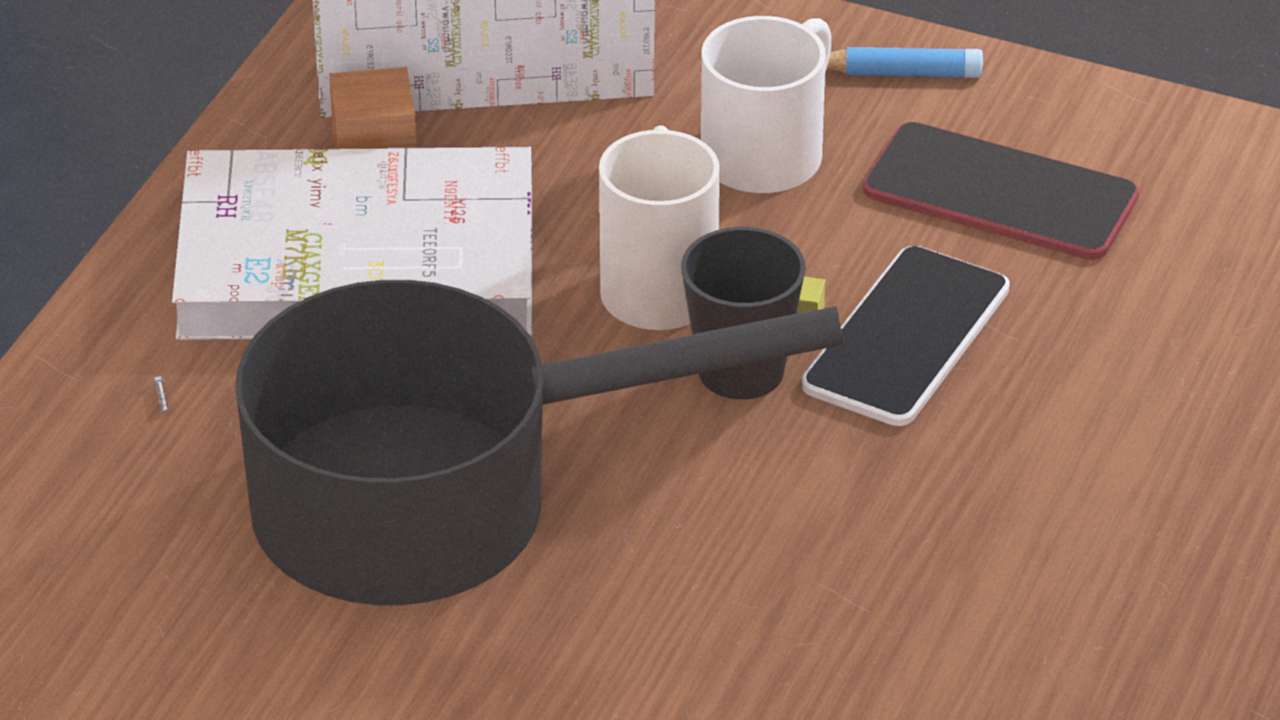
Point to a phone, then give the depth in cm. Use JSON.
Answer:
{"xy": [906, 335], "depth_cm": 251.6}

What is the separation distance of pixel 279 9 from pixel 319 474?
5.857 ft

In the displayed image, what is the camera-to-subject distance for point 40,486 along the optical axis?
2.429 m

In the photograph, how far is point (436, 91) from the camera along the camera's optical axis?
2682 mm

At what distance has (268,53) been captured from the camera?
273.7 centimetres

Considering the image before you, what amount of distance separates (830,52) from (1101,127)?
0.589 ft

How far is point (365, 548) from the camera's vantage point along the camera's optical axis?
2327 mm

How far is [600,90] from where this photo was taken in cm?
269.5

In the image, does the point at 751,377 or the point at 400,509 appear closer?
the point at 400,509

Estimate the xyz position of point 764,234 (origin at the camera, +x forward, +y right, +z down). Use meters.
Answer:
(2.475, 0.072, -0.073)

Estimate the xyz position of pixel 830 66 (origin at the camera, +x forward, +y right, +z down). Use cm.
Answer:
(271.3, 12.1, -18.7)

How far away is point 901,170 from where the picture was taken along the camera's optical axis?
8.639 ft

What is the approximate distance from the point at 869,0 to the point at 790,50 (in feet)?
4.638

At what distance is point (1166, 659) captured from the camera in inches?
91.51

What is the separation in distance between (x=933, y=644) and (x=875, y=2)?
5.832 ft

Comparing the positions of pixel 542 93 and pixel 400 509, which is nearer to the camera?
pixel 400 509

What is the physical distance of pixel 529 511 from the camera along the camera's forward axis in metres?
2.379

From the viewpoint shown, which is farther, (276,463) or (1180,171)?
(1180,171)

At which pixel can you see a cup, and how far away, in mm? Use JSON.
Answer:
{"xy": [741, 295], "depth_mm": 2500}
